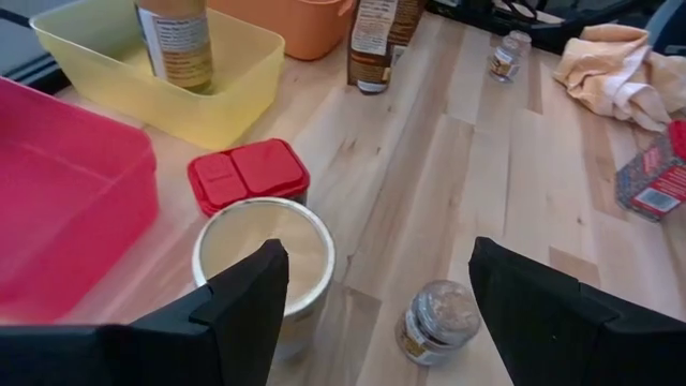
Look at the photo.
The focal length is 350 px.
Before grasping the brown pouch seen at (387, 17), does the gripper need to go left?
no
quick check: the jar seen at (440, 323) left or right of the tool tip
right
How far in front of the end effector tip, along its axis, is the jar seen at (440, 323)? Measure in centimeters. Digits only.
6.7
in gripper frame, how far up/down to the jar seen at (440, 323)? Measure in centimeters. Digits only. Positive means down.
8.2
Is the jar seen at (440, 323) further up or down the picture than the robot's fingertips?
down
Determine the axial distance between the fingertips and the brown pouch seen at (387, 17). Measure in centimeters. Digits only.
31.8
